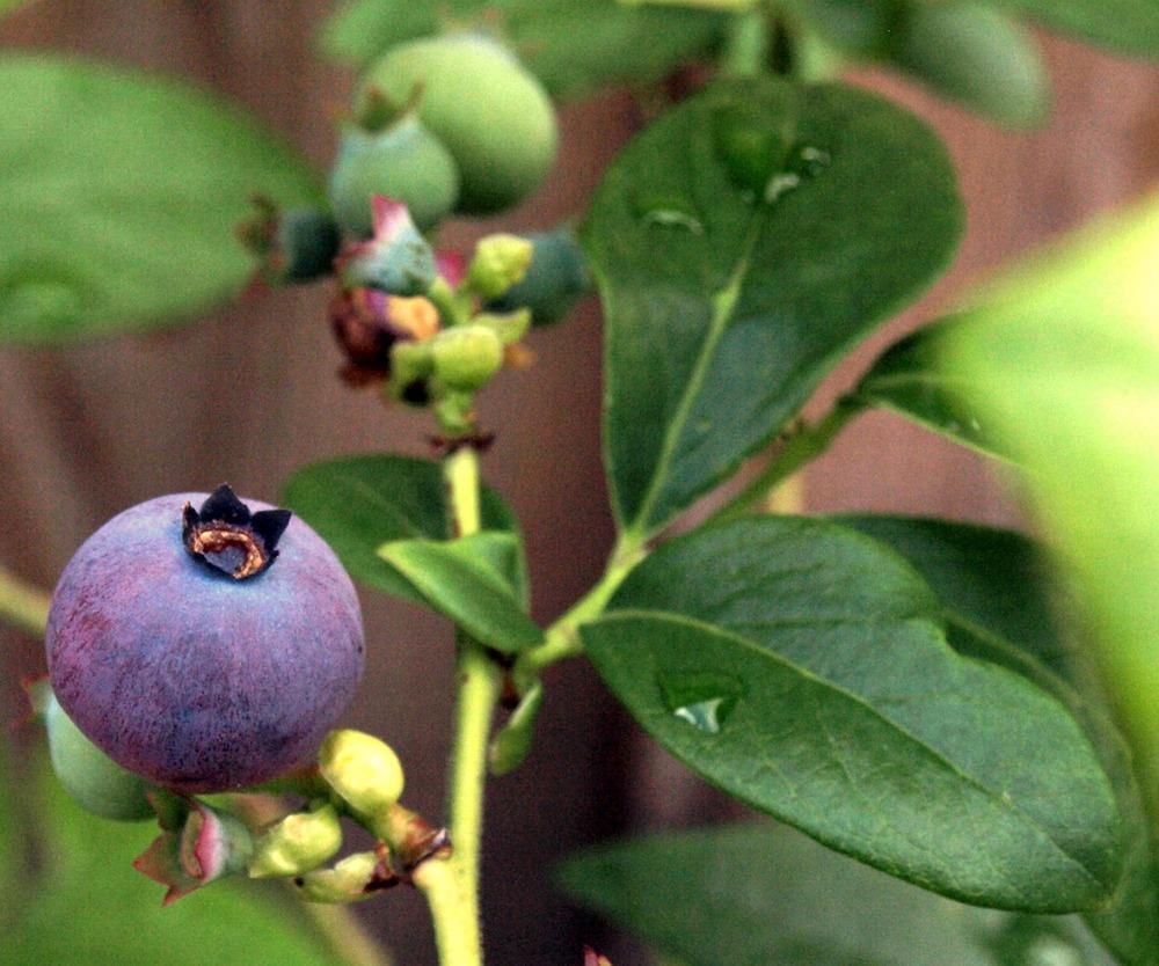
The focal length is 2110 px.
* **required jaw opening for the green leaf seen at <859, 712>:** 0.5 inches
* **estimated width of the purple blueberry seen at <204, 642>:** 0.5 inches
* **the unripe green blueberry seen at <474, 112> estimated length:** 0.5 inches
